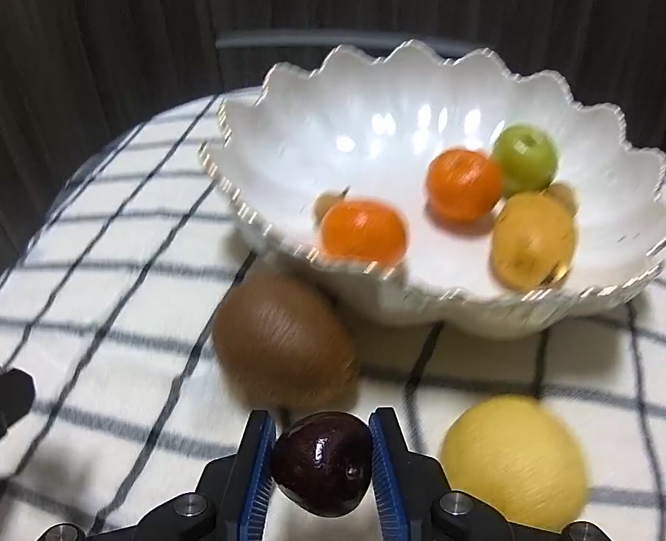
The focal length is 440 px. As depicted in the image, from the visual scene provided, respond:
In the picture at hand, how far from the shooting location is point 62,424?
17.7 centimetres

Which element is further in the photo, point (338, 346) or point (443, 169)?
point (443, 169)

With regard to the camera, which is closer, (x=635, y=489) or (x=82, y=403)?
(x=635, y=489)

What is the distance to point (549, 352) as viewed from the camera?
0.206m

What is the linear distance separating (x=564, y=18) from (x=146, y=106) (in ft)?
3.223

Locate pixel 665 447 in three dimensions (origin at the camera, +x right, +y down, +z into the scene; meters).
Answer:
(0.170, 0.084, 0.159)

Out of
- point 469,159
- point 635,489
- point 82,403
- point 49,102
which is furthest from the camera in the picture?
point 49,102

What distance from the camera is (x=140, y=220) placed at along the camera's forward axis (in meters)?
0.288

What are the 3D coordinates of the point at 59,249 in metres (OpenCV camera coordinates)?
(-0.197, -0.019, 0.272)

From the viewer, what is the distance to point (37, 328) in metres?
0.220

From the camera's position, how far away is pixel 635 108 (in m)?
0.714

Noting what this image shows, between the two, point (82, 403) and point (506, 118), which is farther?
point (506, 118)

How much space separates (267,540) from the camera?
145 mm

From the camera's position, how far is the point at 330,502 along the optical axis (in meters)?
0.099

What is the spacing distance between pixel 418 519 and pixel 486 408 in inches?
3.19

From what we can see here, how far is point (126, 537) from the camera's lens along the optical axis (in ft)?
0.212

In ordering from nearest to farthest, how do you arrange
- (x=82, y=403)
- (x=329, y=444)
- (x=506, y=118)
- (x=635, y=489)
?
(x=329, y=444), (x=635, y=489), (x=82, y=403), (x=506, y=118)

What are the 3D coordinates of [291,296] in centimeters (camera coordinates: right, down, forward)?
(-1.7, 1.0, 17.4)

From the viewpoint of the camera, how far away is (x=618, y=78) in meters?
0.685

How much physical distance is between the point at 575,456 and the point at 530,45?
835 millimetres

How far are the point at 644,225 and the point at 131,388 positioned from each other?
0.968ft

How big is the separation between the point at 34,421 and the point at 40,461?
0.080 ft

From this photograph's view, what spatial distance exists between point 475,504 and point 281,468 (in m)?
0.051
